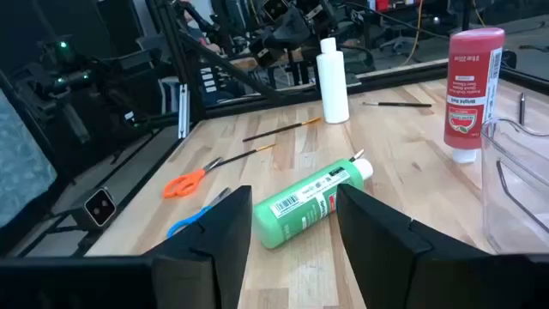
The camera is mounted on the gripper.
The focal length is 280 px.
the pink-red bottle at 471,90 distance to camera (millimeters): 310
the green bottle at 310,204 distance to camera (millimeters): 302
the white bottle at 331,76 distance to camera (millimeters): 528
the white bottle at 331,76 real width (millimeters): 49
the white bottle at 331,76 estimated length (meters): 0.16
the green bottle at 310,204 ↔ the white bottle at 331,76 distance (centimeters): 31
